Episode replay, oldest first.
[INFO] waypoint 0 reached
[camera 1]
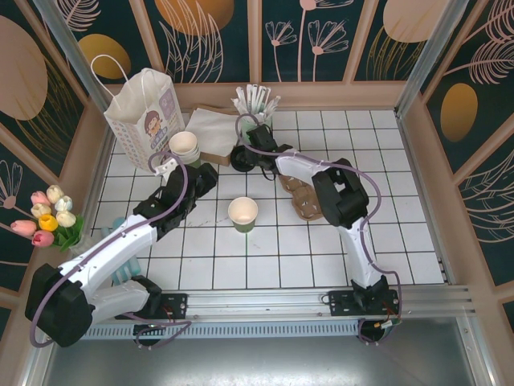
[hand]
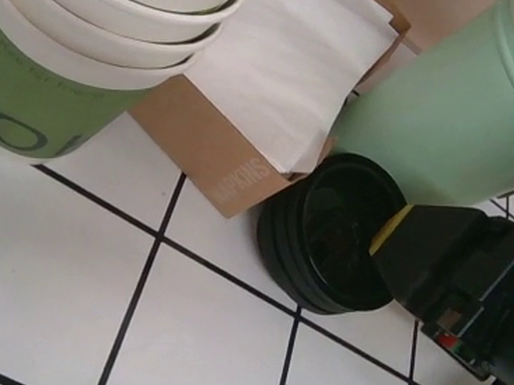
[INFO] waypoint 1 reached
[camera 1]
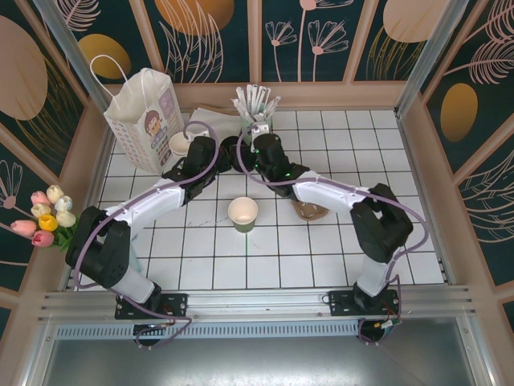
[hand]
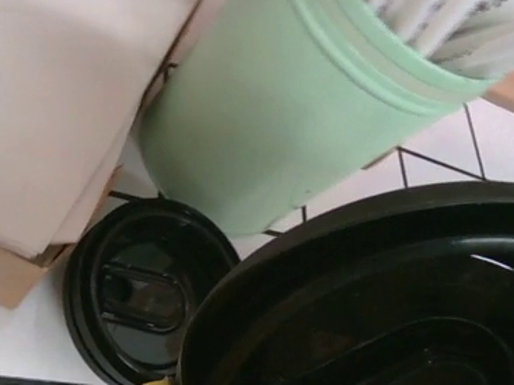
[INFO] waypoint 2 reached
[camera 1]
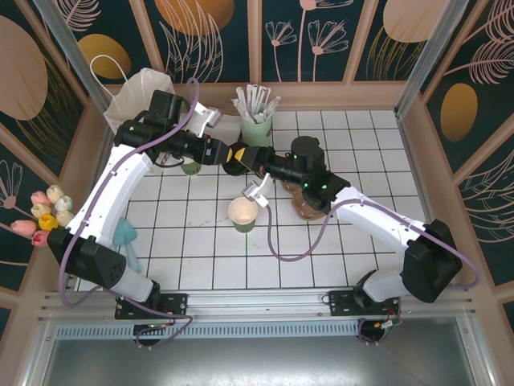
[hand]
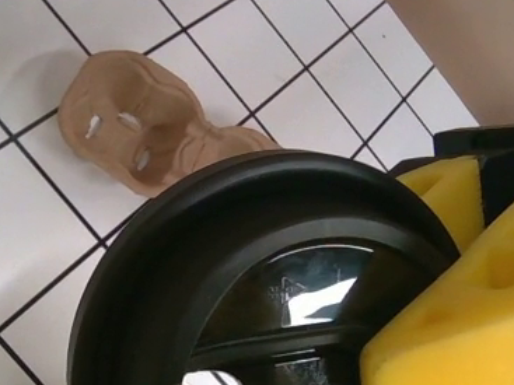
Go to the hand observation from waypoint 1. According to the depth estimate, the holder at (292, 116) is 9.4 in from the camera.
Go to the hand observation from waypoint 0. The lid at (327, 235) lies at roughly 13.1 in from the camera.
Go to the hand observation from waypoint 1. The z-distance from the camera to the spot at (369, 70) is 8.2 in.
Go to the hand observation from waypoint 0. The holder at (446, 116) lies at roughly 13.1 in from the camera.
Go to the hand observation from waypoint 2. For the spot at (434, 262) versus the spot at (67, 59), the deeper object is the spot at (67, 59).
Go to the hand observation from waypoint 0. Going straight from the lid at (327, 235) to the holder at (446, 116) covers 3.8 in.
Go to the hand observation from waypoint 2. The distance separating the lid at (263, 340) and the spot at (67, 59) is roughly 15.4 in.
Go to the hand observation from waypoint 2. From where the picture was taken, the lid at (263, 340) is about 3.9 in away.
